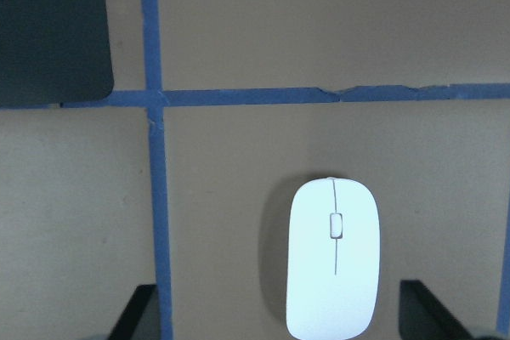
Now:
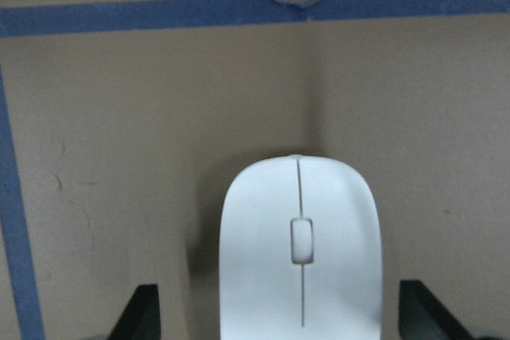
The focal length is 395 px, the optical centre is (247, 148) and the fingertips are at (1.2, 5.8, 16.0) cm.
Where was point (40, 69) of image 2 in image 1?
[186, 125]
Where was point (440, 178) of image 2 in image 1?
[413, 191]
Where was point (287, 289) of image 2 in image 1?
[327, 253]
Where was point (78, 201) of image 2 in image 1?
[200, 203]
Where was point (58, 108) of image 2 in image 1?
[194, 147]
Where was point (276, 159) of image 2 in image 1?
[321, 179]
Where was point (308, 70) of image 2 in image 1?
[339, 129]
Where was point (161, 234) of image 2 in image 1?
[247, 222]
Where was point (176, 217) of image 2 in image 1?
[257, 212]
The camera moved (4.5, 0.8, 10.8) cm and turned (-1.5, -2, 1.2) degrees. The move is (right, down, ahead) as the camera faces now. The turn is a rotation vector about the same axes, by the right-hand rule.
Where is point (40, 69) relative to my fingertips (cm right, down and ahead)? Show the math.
Same point in image 1: (186, 125)
Lens distortion: small
Corrected for the turn = (186, 125) rotated by (1.5, 2, -1.2) degrees = (199, 116)
Parallax in x = 199 - 40 = 159 px
Pixels from centre = 199 - 247 = -48 px
Depth = (focal length * move right - pixels from centre * move ahead) / parallax = (395 * 4.5 - (-48) * 10.8) / 159 = (1777.5 - (-518.4)) / 159 = 2295.9 / 159 = 14.4 cm
Right of the camera = (x - centre x) * depth / focal length = (40 - 247) * 14.4 / 395 = -7.5 cm
Down from the camera = (y - centre y) * depth / focal length = (69 - 148) * 14.4 / 395 = -2.9 cm
Offset = (right, down, depth) - fingertips = (-7.5, -2.9, 14.4) - (1.2, 5.8, 16.0) = (-8.7, -8.7, -1.6) cm
Between the fingers? no
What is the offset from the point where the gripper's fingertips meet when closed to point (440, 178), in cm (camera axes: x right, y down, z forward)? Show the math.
Same point in image 1: (413, 191)
Lens distortion: small, but the point shifts too little to triangulate reliably
Depth by eye: about 15.5 cm
Right of the camera = (x - centre x) * depth / focal length = (440 - 247) * 15.5 / 395 = 7.6 cm
Down from the camera = (y - centre y) * depth / focal length = (178 - 148) * 15.5 / 395 = 1.2 cm
Offset = (right, down, depth) - fingertips = (7.6, 1.2, 15.5) - (1.2, 5.8, 16.0) = (6.4, -4.6, -0.5) cm
Between the fingers? no
